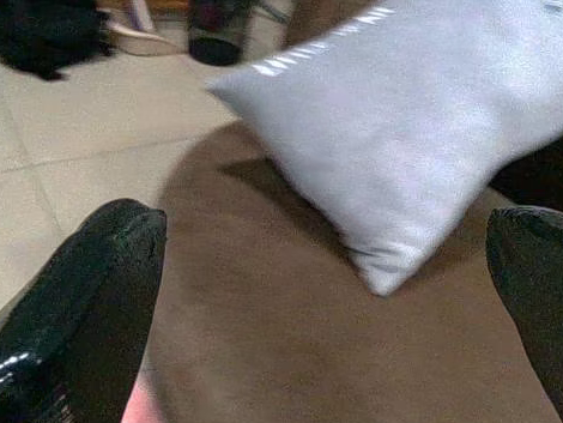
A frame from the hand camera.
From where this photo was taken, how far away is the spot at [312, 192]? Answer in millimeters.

It's about 434 mm away.

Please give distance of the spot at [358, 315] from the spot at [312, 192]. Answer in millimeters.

Roughly 114 mm in a straight line.

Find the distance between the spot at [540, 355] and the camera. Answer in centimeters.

About 8.8 cm from the camera.

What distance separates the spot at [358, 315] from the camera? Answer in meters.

That's 0.418 m.

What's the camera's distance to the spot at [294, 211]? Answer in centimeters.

Maybe 49.9 cm.

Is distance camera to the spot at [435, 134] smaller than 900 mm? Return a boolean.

True

